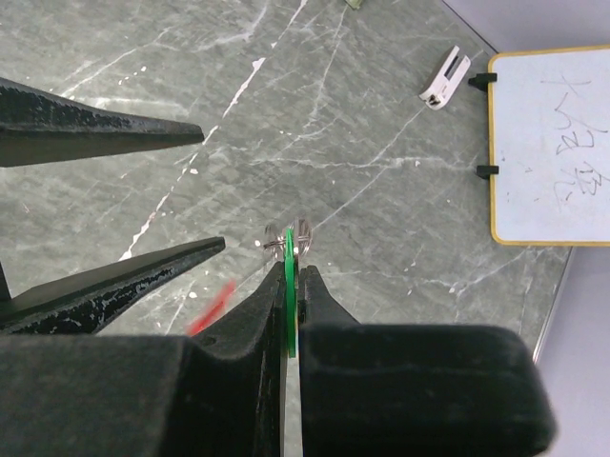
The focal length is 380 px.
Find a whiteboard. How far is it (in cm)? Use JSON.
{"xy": [549, 97], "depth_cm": 56.1}
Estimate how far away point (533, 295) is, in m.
0.612
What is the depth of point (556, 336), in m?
0.645
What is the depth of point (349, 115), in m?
0.517
